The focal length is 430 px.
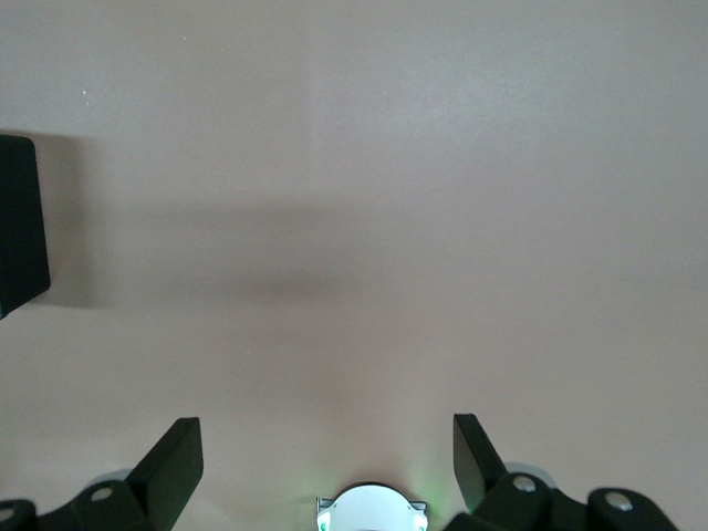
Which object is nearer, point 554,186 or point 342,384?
point 554,186

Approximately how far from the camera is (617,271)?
1.975 feet

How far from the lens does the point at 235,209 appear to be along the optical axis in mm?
601

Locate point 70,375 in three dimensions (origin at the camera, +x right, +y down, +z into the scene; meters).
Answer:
(-0.465, 0.176, 0.688)

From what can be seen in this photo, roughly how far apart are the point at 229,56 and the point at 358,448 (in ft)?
2.014

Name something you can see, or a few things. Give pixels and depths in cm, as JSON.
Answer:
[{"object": "box", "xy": [20, 221], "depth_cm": 55.6}]

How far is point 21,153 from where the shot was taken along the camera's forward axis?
553 millimetres

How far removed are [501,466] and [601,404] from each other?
0.663m

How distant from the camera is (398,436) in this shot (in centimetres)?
69.4

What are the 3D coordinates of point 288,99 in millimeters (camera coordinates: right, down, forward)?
(-90, -220, 557)

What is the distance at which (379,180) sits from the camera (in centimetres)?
58.2

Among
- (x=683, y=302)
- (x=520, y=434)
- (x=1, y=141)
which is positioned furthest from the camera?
(x=520, y=434)

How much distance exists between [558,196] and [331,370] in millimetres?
413

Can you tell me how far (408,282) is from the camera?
24.41 inches

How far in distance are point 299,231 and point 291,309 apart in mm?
118

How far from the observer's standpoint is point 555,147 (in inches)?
22.06

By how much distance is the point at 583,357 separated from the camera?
0.641 m
